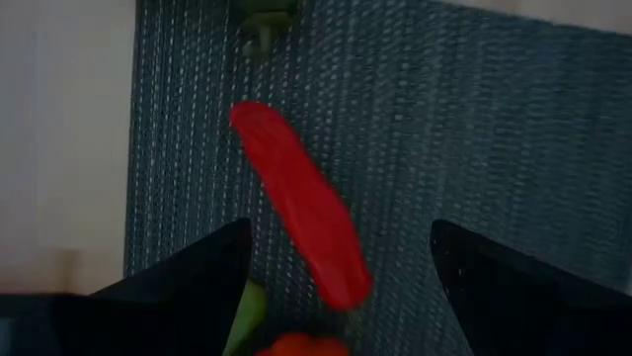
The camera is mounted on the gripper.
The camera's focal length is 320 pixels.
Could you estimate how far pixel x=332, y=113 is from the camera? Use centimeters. ~19.3 cm
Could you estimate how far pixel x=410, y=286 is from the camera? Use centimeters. ~21.4 cm
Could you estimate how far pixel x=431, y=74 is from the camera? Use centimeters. ~20.0 cm
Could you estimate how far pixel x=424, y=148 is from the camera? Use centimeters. ~20.5 cm
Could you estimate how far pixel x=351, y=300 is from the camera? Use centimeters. ~17.5 cm
